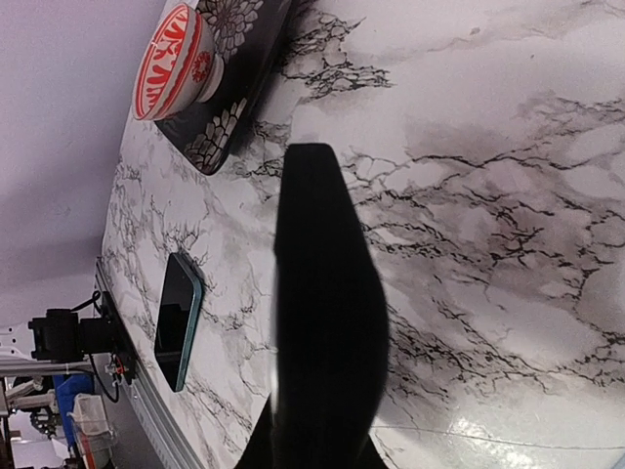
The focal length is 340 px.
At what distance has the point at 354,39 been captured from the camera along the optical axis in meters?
0.188

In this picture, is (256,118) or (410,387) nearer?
(410,387)

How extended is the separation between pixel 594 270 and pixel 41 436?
4.565 meters

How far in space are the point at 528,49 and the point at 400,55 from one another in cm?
7.2

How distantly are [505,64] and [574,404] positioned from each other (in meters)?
0.153

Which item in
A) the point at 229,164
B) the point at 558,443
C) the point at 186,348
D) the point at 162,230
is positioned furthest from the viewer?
the point at 162,230

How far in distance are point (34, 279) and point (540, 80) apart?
2.756 ft

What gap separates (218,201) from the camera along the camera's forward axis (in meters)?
0.283

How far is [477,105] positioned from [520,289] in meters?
0.086

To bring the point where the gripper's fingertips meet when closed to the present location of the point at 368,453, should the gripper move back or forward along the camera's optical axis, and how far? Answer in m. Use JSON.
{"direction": "back", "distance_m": 0.034}

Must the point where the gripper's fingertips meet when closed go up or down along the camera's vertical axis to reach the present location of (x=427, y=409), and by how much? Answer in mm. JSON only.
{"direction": "down", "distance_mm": 36}

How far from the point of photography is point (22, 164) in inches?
18.82

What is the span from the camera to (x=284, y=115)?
0.755 feet

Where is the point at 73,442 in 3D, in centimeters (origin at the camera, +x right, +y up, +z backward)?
(-66.0, -60.1, -67.5)

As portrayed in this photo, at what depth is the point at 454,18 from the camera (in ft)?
0.465

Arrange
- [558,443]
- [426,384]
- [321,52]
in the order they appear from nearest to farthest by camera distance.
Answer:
[558,443], [426,384], [321,52]

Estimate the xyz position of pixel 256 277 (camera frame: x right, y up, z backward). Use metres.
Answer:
(-0.035, -0.032, -0.239)

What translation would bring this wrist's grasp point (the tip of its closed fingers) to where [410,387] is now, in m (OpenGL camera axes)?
(0.052, -0.026, -0.058)

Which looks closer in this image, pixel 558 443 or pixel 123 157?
pixel 558 443

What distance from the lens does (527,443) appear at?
4.16 inches

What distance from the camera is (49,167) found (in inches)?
20.40

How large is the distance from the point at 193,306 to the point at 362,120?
0.697ft

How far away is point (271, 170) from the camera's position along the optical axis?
235mm

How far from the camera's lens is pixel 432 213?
0.497 ft

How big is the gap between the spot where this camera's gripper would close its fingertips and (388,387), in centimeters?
8.4

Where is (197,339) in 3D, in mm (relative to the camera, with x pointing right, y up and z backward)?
(-101, -102, -298)

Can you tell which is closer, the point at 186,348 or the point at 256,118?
the point at 256,118
